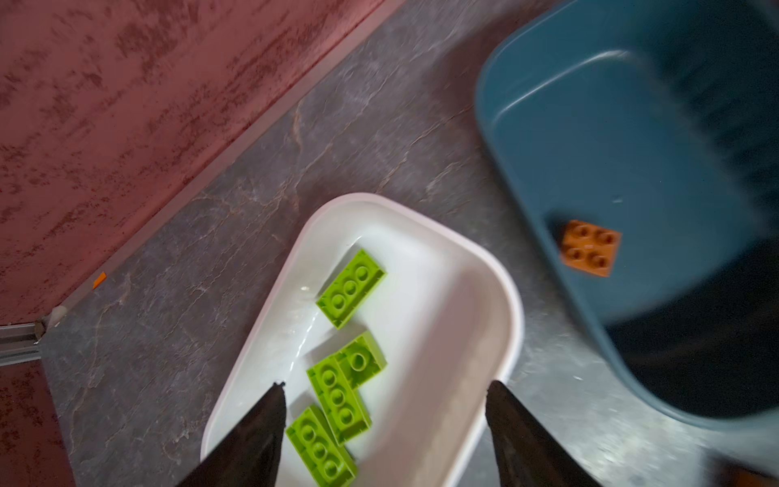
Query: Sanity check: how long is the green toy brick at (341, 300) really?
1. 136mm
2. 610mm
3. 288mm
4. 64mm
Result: 4
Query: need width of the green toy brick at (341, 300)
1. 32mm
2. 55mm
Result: 1
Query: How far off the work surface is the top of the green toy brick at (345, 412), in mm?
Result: 18mm
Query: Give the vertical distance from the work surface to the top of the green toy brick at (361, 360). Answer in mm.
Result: 26mm
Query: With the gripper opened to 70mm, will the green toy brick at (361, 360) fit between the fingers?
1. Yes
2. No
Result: 1
